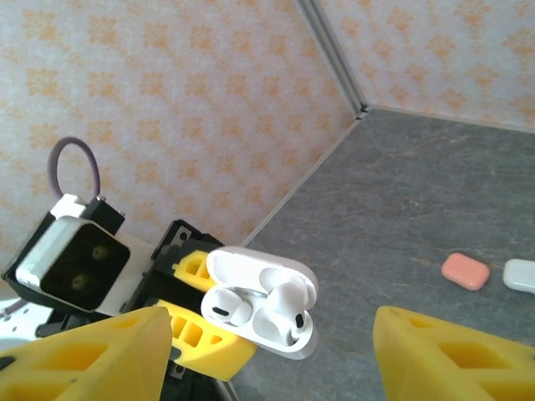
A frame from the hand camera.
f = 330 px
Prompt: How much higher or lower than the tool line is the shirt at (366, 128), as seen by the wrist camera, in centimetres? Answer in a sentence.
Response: I can't tell, because I don't see any shirt.

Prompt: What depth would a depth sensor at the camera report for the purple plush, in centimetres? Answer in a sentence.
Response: This photo doesn't show any purple plush.

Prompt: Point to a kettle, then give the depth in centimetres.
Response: I don't see the kettle anywhere in the frame.

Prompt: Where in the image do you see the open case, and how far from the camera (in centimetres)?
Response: (276, 338), 15.0 cm

